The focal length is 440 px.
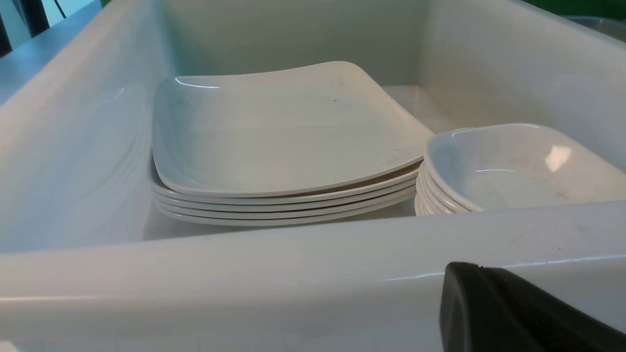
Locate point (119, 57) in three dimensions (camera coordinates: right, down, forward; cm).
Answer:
(-15.3, -9.7, 34.9)

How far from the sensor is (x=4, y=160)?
19.1 cm

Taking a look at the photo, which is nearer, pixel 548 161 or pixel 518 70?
pixel 548 161

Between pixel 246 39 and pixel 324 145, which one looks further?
pixel 246 39

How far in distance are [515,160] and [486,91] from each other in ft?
0.488

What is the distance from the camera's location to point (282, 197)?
32.7cm

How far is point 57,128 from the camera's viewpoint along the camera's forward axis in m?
0.241

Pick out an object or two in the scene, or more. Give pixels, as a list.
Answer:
- white tub (244, 283)

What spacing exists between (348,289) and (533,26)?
0.337 meters

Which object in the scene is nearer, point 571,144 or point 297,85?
point 571,144

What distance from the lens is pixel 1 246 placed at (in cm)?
18.0

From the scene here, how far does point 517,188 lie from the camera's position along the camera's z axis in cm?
28.6

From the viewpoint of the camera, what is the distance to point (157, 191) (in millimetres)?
314

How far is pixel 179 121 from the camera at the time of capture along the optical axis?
0.421 metres

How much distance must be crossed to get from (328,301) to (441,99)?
0.452 meters

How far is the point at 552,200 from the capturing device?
0.274m

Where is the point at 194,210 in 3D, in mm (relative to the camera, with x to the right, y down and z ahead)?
(-87, 21, 319)

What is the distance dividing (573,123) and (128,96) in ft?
1.123
